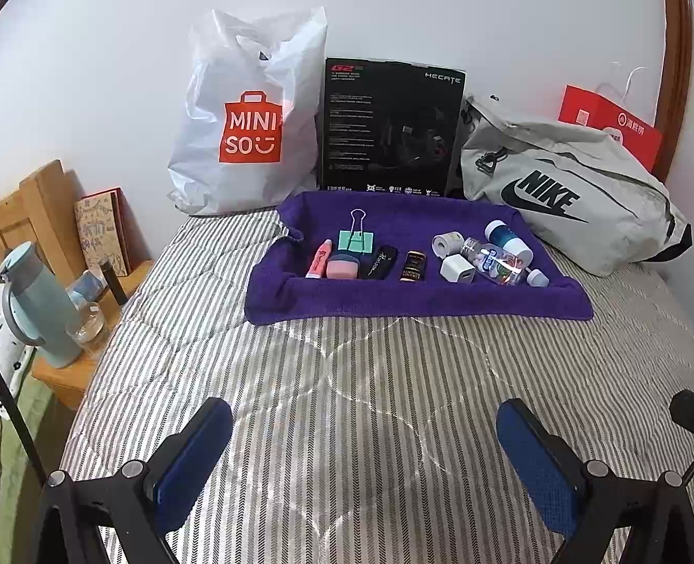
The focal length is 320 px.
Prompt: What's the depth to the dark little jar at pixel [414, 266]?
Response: Roughly 35.5 cm

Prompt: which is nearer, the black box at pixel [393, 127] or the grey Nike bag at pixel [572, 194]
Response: The grey Nike bag

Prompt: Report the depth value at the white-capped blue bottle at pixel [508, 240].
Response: Roughly 37.5 cm

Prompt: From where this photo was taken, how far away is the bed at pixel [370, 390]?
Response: Roughly 24.9 cm

